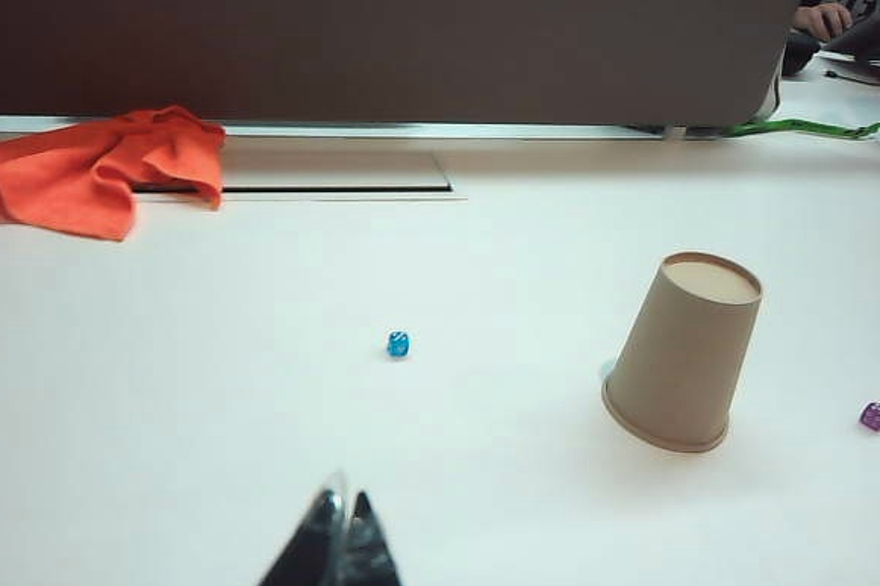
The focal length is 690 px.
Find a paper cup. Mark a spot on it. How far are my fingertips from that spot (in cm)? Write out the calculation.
Where the fingertips would meet: pixel (340, 519), depth ≈ 9.5 cm
Paper cup: pixel (686, 350), depth ≈ 36.7 cm
Ahead = object depth − fingertip depth = 36.7 − 9.5 = 27.2 cm
Right of the fingertips ≈ 15.7 cm
Down from the fingertips ≈ 1.9 cm
Total distance = √(ahead² + right² + down²) = √(27.2² + 15.7² + 1.9²) = 31.5 cm
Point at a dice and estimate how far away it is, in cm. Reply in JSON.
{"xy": [399, 344], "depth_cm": 43.4}
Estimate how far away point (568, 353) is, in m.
0.46
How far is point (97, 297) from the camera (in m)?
0.46
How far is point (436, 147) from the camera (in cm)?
75.3
